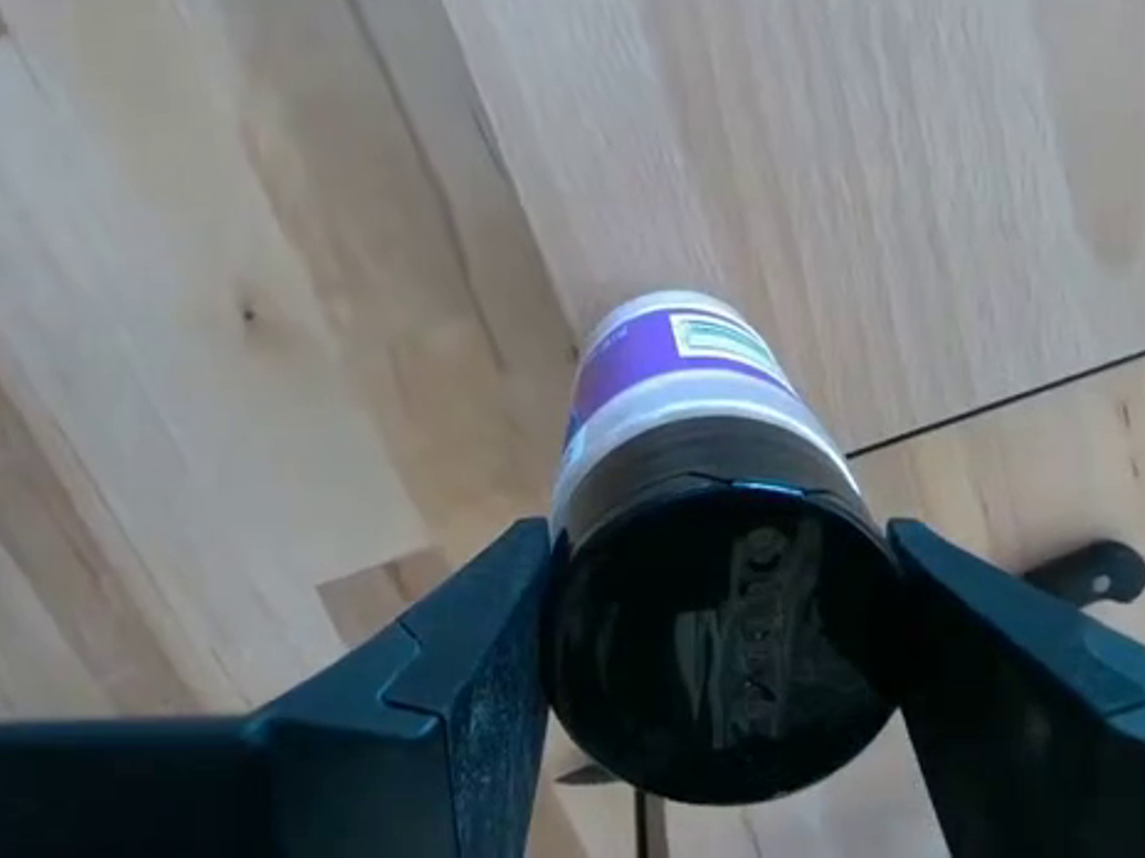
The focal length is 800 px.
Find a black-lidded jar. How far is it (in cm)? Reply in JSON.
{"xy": [719, 627], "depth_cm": 9.3}
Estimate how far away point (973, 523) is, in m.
0.265
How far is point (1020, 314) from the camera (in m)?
0.200
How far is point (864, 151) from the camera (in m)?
0.188
